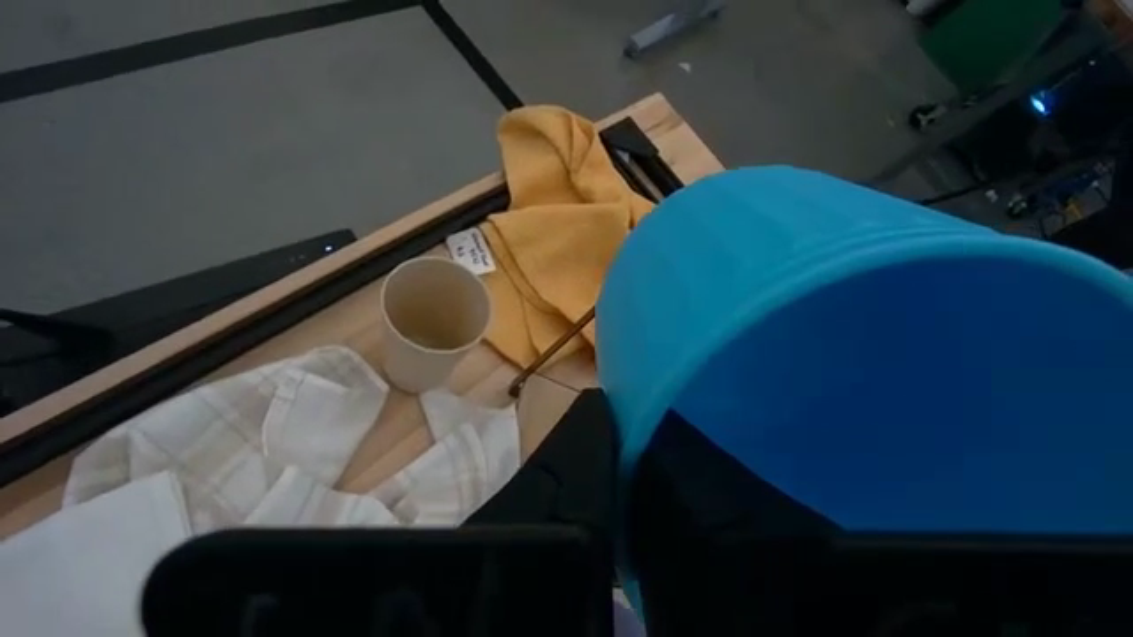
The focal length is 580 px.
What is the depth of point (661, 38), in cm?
234.9
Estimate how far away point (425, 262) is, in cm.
43.6
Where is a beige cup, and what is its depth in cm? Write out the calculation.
Pixel: (434, 294)
Endpoints: (435, 257), (435, 386)
Size in pixels = 386 - 257 = 129 px
True size ~ 10.7 cm
Distance from the camera = focal length * true size / size in pixels = 580 * 10.7 / 129 = 48.1 cm
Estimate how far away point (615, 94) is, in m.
2.153
